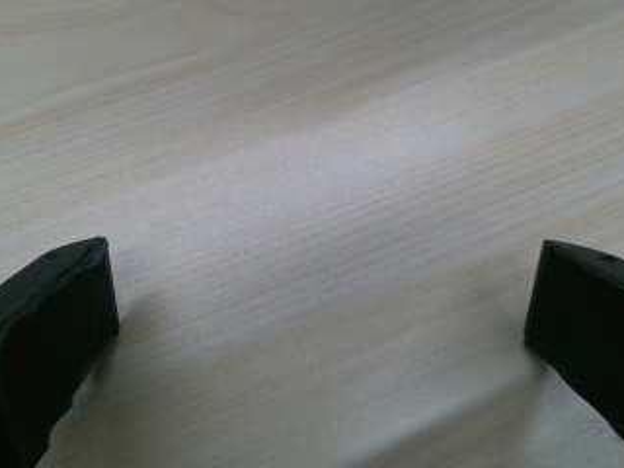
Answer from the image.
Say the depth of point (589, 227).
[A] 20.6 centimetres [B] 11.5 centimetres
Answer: [B]
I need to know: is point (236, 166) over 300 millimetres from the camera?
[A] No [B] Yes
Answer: [A]
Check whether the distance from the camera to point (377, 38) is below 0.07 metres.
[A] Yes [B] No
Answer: [B]
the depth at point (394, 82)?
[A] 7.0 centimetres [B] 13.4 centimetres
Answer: [B]
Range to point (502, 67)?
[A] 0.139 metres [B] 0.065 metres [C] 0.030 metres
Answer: [A]
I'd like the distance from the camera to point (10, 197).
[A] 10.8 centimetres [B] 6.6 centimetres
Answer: [A]
